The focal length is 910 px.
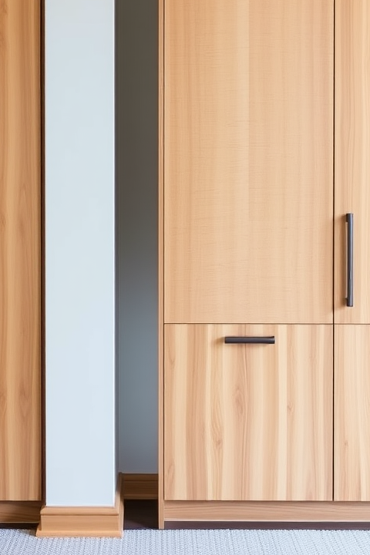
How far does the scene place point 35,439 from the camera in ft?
10.2

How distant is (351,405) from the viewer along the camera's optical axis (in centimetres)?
313

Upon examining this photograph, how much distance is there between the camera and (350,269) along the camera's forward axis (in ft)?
10.1

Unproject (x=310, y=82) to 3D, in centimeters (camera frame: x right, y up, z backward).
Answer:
(41, 64, -299)

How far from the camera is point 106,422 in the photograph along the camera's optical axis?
3.08 meters

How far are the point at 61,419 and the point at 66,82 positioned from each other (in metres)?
1.12

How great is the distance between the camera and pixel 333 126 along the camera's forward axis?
9.89 feet

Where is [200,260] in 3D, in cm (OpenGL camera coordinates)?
(5, 6, -305)

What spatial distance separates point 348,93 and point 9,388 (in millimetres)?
1491

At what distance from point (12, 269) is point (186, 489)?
0.93 m

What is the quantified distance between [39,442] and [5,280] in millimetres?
551

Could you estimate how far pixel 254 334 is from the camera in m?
3.09

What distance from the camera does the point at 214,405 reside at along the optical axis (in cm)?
310

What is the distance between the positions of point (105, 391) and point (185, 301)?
1.30 feet

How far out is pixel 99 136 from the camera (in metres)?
2.96

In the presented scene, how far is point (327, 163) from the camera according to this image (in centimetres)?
303

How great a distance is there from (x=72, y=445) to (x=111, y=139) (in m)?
1.02

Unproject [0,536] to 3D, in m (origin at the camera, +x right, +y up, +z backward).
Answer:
(-0.61, -0.85, -3.08)
